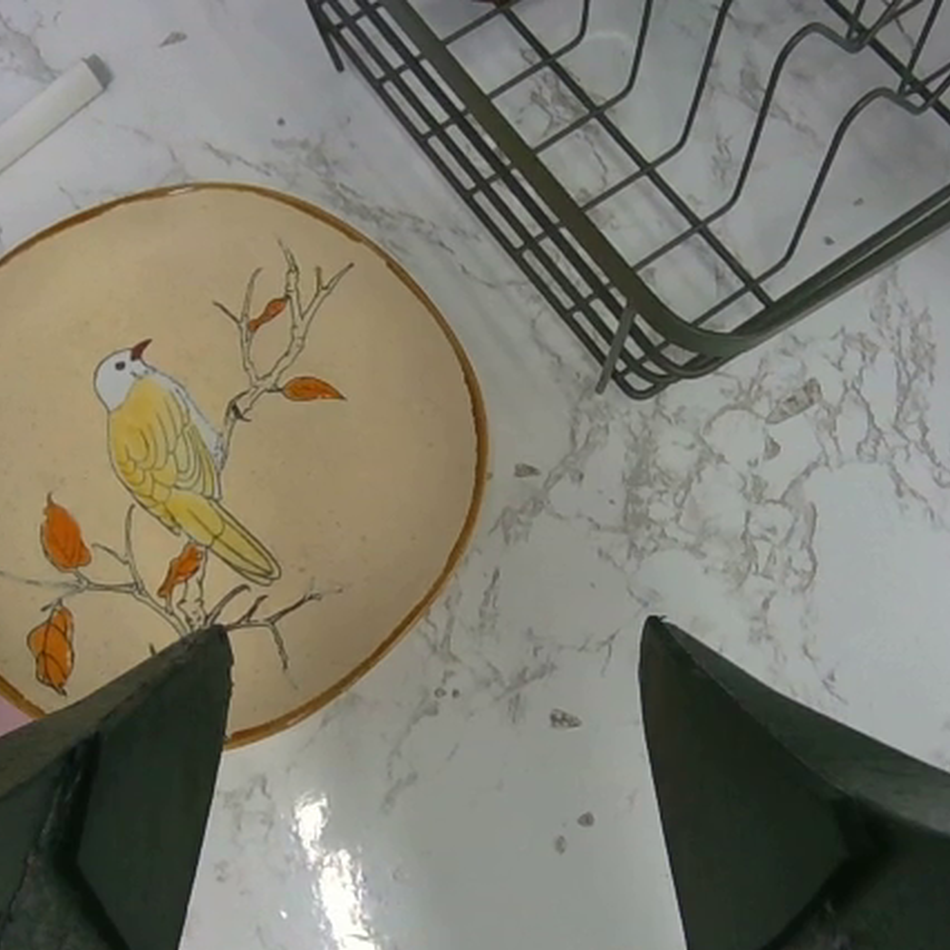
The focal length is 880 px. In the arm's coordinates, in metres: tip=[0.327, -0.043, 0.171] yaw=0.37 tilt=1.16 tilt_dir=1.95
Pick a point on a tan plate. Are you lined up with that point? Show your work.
Tan plate: pixel (192, 413)
Where the gripper would land if it went straight down: (446, 719)
Gap right in the picture ≈ -0.090 m
Gap up in the picture ≈ 0.108 m
Picture right, in the arm's axes = (cos(yaw), sin(yaw)) = (cos(0.37), sin(0.37)) = (0.932, 0.362)
Picture up, in the arm's axes = (-sin(yaw), cos(yaw)) = (-0.362, 0.932)
Move = gap right × picture right + gap up × picture up = -0.090 × (0.932, 0.362) + 0.108 × (-0.362, 0.932) = (-0.123, 0.068) m
Target = tip + move = (0.327, -0.043) + (-0.123, 0.068) = (0.204, 0.025) m
Distance to move = √((-0.123)² + 0.068²) = 0.141 m
Lined up (within 0.02 m)? 0.141 ≥ 0.02, so no
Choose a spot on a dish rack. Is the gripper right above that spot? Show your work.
Dish rack: pixel (692, 168)
Where the gripper would land if it went straight down: (446, 719)
Gap right in the picture ≈ 0.102 m
Gap up in the picture ≈ 0.218 m
Picture right, in the arm's axes = (cos(yaw), sin(yaw)) = (cos(0.37), sin(0.37)) = (0.932, 0.362)
Picture up, in the arm's axes = (-sin(yaw), cos(yaw)) = (-0.362, 0.932)
Move = gap right × picture right + gap up × picture up = 0.102 × (0.932, 0.362) + 0.218 × (-0.362, 0.932) = (0.016, 0.240) m
Target = tip + move = (0.327, -0.043) + (0.016, 0.240) = (0.343, 0.197) m
Distance to move = √(0.016² + 0.240²) = 0.241 m
Lined up (within 0.02 m)? 0.241 ≥ 0.02, so no
